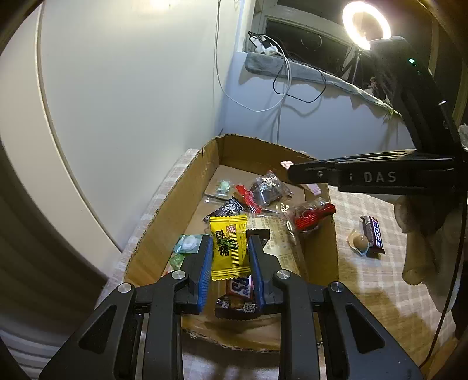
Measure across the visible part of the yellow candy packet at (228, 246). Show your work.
True span ≈ 4.5 cm
Opposite edges: (227, 216), (231, 278)
Apparent span = √((231 − 227)² + (278 − 216)²) = 62 px
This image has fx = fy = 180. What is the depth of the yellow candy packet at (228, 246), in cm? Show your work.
Depth = focal length × true span ÷ apparent span = 180 × 4.5 ÷ 62 = 13.1 cm
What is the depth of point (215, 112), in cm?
52.0
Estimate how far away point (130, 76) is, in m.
0.133
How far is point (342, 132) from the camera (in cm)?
59.7
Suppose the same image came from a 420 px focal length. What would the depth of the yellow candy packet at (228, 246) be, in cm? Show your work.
Depth = focal length × true span ÷ apparent span = 420 × 4.5 ÷ 62 = 30.5 cm
